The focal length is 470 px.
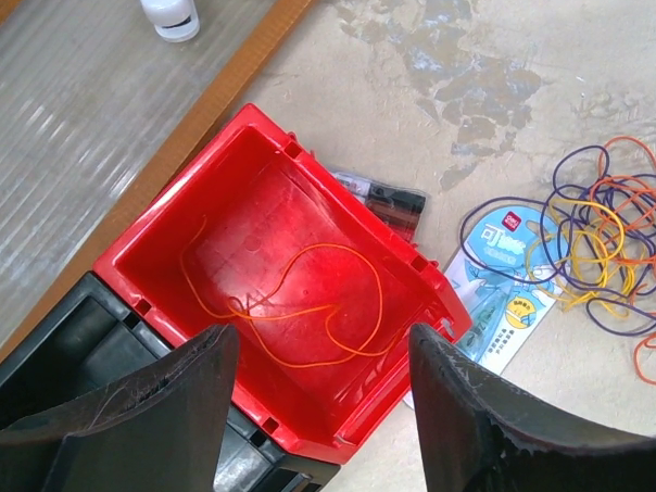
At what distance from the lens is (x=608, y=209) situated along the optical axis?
0.338 metres

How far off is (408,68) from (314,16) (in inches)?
3.17

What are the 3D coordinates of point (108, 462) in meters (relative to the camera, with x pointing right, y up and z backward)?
(-0.032, -0.031, -0.067)

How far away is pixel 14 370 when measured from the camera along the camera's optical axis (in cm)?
24.3

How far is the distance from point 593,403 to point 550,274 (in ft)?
0.326

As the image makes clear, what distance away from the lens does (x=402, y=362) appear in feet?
0.896

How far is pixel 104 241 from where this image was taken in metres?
0.310

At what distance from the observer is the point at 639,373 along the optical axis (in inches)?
13.03

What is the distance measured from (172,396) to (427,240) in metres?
0.269

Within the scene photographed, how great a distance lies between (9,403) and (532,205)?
14.08 inches

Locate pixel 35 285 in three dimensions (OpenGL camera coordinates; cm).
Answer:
(-20.4, -2.7, -33.0)

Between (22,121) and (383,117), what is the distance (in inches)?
10.18

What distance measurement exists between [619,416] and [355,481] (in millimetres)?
198

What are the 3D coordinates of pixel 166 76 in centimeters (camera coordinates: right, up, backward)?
(-11.5, 12.2, -34.1)

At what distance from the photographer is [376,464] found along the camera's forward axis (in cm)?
32.3

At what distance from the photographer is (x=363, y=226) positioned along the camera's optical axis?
0.798 ft

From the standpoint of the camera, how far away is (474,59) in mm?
350

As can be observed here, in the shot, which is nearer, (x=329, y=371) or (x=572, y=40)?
(x=329, y=371)

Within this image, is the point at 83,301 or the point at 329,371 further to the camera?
the point at 329,371

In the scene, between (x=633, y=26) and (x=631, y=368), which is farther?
(x=633, y=26)

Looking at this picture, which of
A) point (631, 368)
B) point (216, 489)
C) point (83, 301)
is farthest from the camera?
point (631, 368)

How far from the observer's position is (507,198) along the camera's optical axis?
13.36 inches

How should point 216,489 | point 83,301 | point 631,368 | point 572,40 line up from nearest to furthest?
point 83,301 → point 216,489 → point 631,368 → point 572,40
